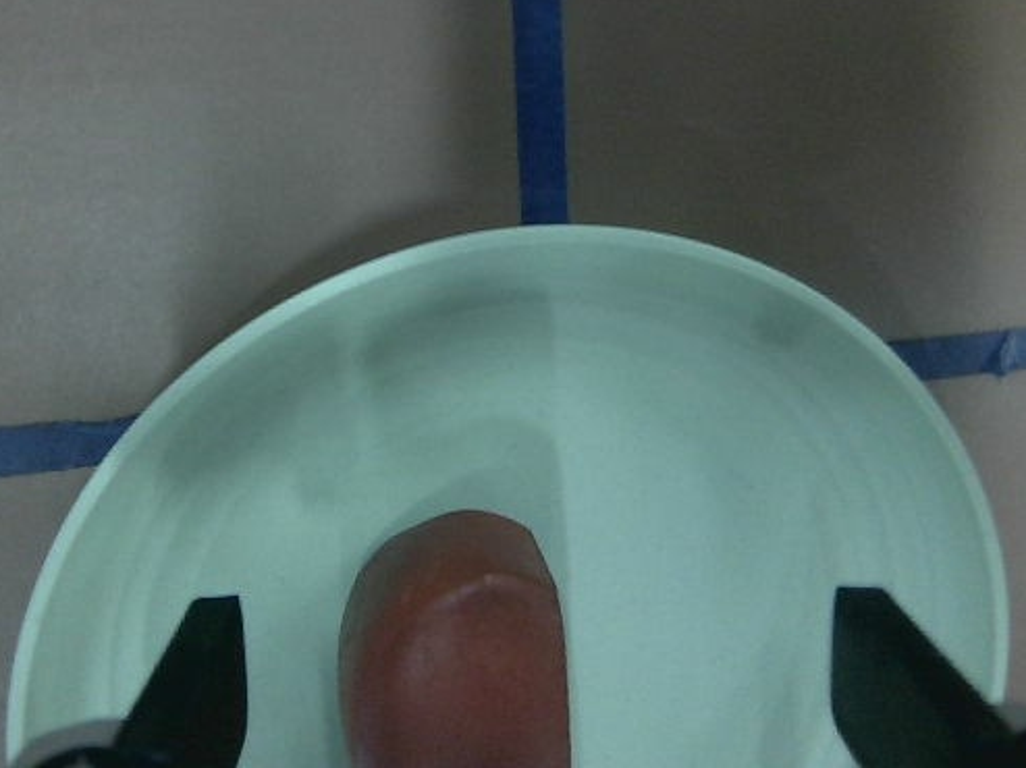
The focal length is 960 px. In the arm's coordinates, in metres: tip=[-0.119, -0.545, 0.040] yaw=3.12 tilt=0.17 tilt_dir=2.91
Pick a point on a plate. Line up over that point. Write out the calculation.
Plate: at (715, 455)
Spot straight below the gripper: (518, 591)
Offset right in the picture ≈ 0.050 m
Offset up in the picture ≈ 0.011 m
Picture right, in the arm's axes = (cos(yaw), sin(yaw)) = (cos(3.12), sin(3.12)) = (-1.000, 0.022)
Picture up, in the arm's axes = (-sin(yaw), cos(yaw)) = (-0.022, -1.000)
Move = offset right · picture right + offset up · picture up = 0.050 · (-1.000, 0.022) + 0.011 · (-0.022, -1.000) = (-0.050, -0.010) m
New position = tip + move = (-0.119, -0.545) + (-0.050, -0.010) = (-0.169, -0.555) m
Distance to move = √((-0.050)² + (-0.010)²) = 0.051 m
Already lined up (within 0.02 m)? 0.051 ≥ 0.02, so no
